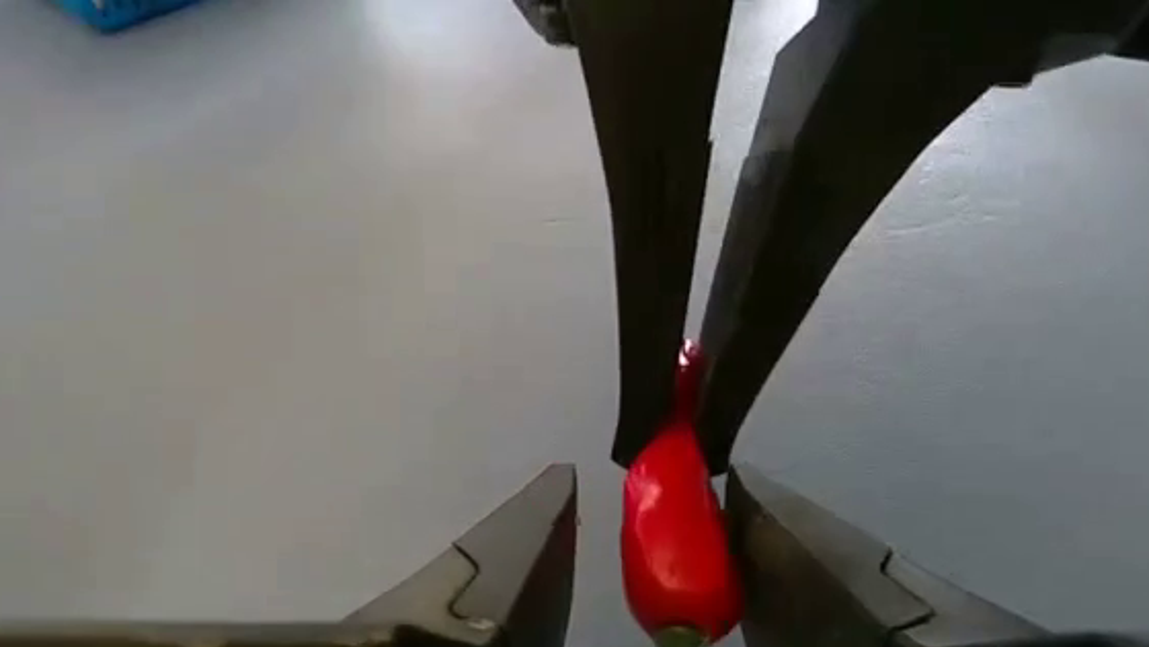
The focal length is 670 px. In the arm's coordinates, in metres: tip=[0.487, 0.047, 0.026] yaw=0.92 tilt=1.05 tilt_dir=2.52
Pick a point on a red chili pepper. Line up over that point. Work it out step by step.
Red chili pepper: at (678, 567)
Going straight down, the gripper lands at: (656, 492)
Offset right in the image: about 0.001 m
Offset up in the image: about -0.021 m
Image right, in the arm's axes = (cos(yaw), sin(yaw)) = (cos(0.92), sin(0.92)) = (0.606, 0.796)
Image up, in the arm's axes = (-sin(yaw), cos(yaw)) = (-0.796, 0.606)
Move = offset right * image right + offset up * image up = 0.001 * (0.606, 0.796) + (-0.021) * (-0.796, 0.606) = (0.017, -0.012) m
New position = tip + move = (0.487, 0.047) + (0.017, -0.012) = (0.504, 0.035) m
Length of the move = sqrt(0.017^2 + (-0.012)^2) = 0.021 m
Lined up already (within 0.02 m)? 0.021 >= 0.02, so no
